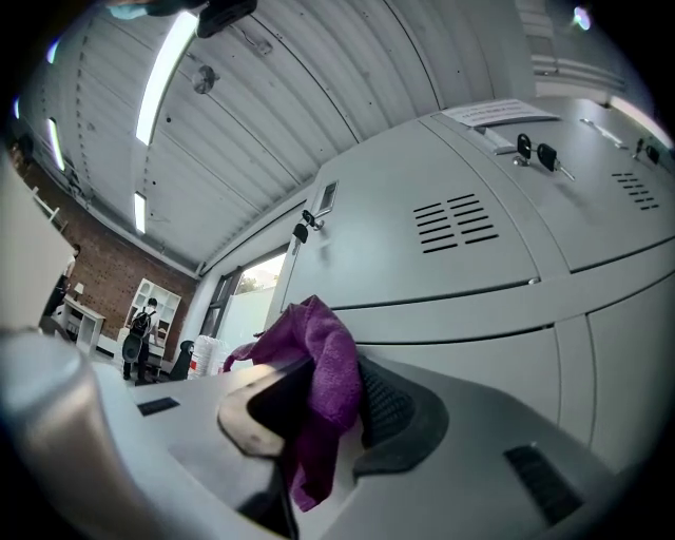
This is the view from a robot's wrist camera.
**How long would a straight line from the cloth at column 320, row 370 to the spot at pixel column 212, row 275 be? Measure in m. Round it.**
~3.82 m

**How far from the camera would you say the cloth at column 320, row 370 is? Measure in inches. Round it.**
~3 in

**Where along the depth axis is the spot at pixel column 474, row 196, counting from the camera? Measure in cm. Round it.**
~12 cm

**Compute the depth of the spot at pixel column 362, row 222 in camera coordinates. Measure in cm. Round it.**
~19 cm

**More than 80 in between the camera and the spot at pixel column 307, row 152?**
no

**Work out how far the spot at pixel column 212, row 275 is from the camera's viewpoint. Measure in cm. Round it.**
~287 cm

